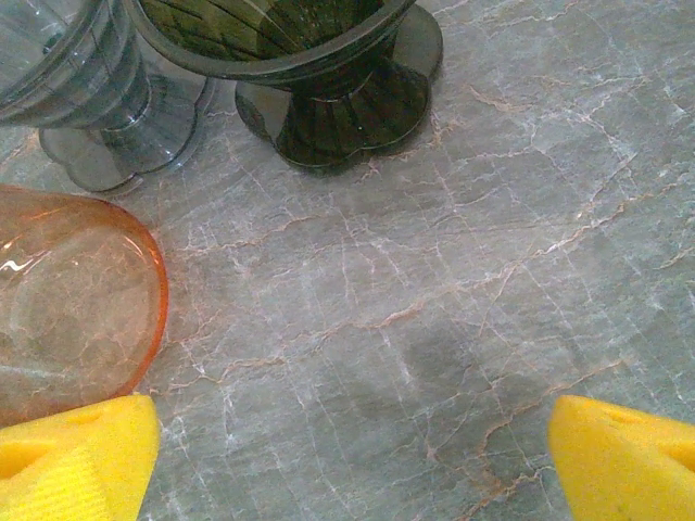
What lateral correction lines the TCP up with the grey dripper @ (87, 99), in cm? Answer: 10.3 cm left
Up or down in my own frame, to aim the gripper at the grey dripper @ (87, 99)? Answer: up
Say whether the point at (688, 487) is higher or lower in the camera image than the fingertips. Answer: lower
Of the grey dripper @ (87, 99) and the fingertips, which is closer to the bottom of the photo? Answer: the fingertips
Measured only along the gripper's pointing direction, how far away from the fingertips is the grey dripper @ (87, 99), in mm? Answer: 105 mm
